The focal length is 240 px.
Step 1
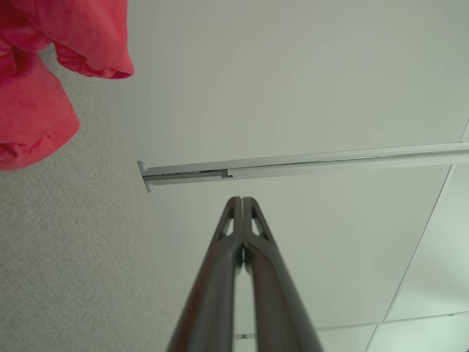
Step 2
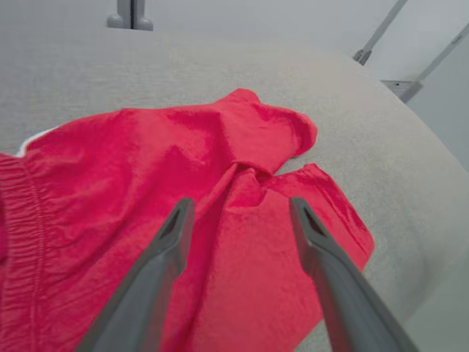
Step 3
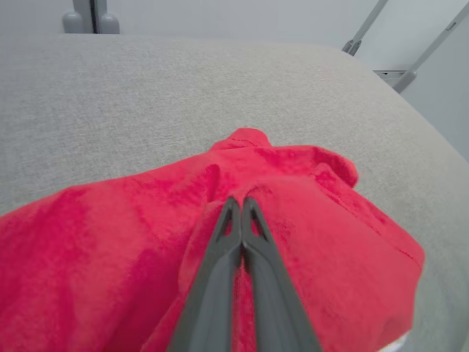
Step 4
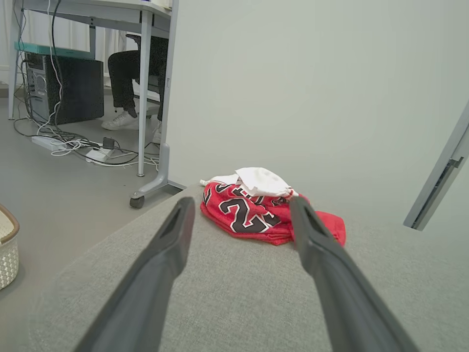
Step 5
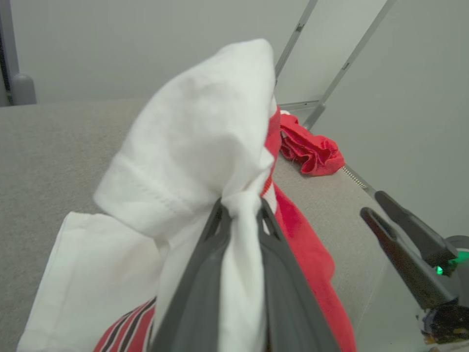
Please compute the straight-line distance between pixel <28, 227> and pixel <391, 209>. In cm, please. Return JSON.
{"result_cm": 33}
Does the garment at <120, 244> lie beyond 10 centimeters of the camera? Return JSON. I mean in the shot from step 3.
{"result": true}
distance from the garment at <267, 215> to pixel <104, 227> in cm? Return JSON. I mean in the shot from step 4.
{"result_cm": 82}
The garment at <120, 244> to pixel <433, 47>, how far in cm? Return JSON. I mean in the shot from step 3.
{"result_cm": 132}
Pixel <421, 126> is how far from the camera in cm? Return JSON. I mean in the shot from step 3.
{"result_cm": 40}
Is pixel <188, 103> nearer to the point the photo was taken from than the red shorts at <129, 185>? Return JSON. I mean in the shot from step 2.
{"result": false}
